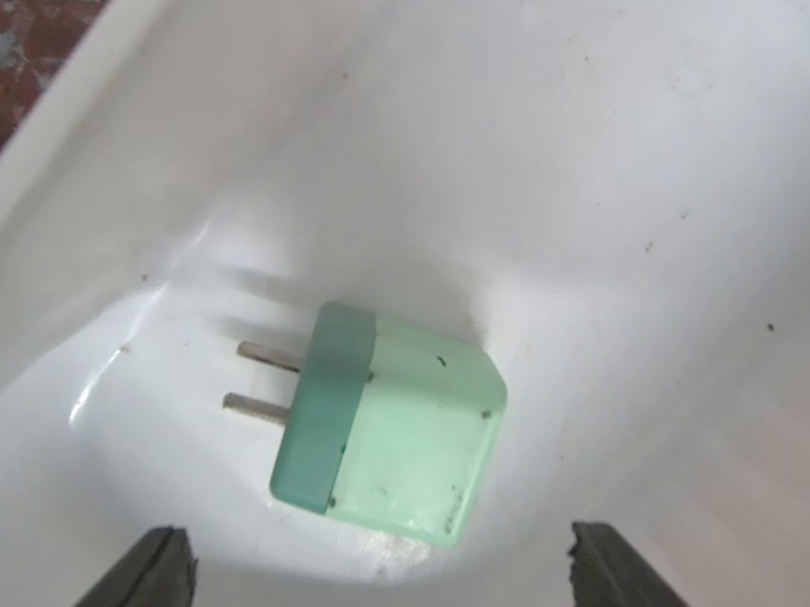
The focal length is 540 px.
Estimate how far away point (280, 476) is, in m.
0.118
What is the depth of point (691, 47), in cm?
12.8
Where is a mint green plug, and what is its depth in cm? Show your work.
Pixel: (394, 421)
Opposite edges: (294, 396), (488, 457)
Span in pixels = √((488 − 294)² + (457 − 396)²) = 203 px
Real span ≈ 4.4 cm
Distance from the camera = focal length × real span / span in pixels = 540 × 4.4 / 203 = 11.7 cm
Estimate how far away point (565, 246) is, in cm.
13.6
